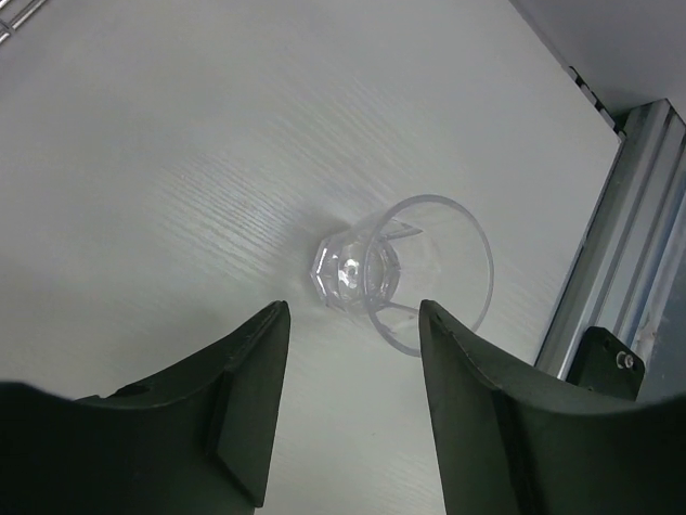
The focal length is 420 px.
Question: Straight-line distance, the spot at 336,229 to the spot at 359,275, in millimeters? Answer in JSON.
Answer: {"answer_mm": 28}

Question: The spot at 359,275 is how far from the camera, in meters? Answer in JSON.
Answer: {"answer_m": 0.23}

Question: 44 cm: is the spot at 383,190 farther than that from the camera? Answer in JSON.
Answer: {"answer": false}

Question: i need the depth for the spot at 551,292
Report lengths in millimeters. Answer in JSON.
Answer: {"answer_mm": 298}

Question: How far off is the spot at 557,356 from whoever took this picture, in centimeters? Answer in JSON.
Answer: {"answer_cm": 30}

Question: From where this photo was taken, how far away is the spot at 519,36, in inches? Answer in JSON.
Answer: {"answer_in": 11}

